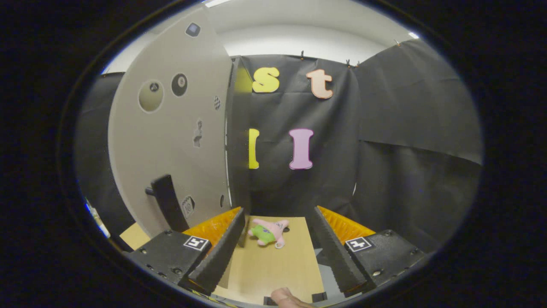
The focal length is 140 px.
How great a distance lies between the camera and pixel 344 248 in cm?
7.0

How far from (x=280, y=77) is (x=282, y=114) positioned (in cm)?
32.6

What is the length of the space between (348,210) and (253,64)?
1.530 metres

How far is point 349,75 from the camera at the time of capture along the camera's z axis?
0.775m

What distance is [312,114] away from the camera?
2.873ft

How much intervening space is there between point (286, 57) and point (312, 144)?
799 mm

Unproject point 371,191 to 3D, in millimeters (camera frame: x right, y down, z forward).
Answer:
(626, 240, 763)

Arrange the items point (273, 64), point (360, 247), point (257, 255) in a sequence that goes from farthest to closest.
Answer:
point (273, 64) > point (257, 255) > point (360, 247)

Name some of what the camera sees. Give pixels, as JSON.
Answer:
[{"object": "wooden tabletop", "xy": [277, 269]}]

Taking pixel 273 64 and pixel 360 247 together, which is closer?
pixel 360 247

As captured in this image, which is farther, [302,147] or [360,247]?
[302,147]

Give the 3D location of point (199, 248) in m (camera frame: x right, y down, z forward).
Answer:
(-0.051, 0.067, 0.062)

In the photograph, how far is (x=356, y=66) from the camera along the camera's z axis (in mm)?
699

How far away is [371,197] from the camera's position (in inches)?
29.68

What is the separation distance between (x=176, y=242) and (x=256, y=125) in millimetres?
918

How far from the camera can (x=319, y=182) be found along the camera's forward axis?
3.173ft

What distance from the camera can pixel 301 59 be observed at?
0.781 meters

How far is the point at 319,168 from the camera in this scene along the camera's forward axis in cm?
94.8
